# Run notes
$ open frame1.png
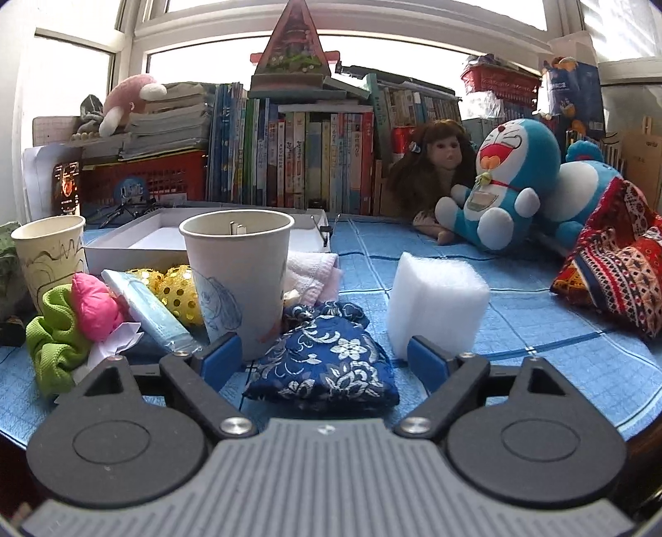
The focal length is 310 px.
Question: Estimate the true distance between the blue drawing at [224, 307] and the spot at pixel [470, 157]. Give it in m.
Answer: Roughly 0.538 meters.

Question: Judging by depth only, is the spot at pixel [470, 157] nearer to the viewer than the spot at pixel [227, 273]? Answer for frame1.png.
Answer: Nope.

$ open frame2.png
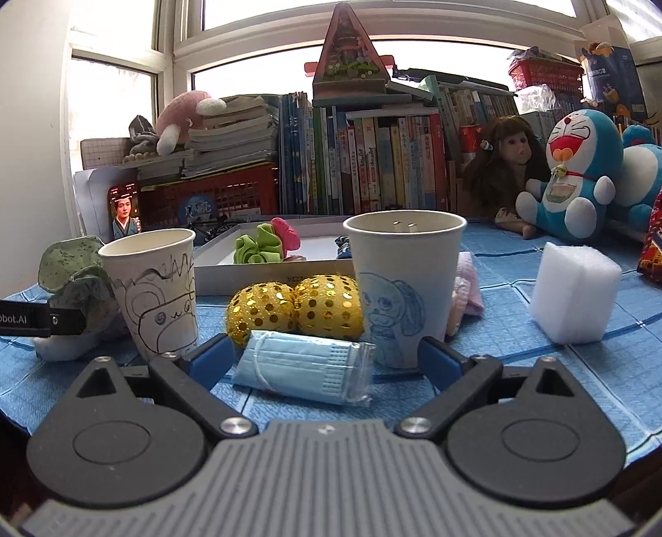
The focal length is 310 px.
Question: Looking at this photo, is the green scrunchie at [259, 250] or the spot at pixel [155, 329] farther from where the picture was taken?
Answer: The green scrunchie at [259, 250] lies farther out.

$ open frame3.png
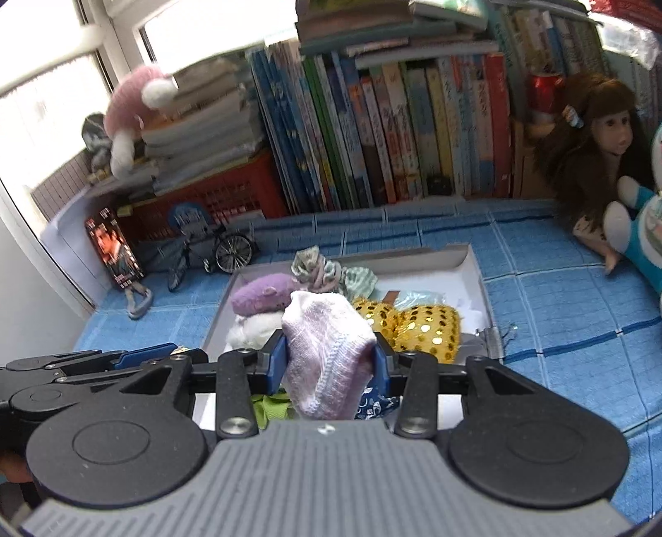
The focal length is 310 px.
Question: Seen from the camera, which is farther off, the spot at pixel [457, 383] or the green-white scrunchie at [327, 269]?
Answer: The more distant is the green-white scrunchie at [327, 269].

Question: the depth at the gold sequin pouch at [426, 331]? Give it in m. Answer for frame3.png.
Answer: The gold sequin pouch at [426, 331] sits about 0.232 meters away.

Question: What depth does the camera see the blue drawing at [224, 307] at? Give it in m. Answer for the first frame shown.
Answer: Around 0.179 meters.

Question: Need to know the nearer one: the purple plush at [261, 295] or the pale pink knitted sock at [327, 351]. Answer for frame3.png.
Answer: That's the pale pink knitted sock.

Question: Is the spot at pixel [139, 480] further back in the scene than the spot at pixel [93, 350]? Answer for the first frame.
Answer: Nope.

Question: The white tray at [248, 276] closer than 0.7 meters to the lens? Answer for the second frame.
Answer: Yep.

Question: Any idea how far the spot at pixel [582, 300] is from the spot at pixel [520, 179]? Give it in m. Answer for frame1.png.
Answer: 0.208 meters

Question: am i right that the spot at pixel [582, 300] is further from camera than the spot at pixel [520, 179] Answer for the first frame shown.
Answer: Nope.

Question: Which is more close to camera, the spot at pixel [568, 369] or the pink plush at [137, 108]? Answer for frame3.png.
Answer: The spot at pixel [568, 369] is closer.

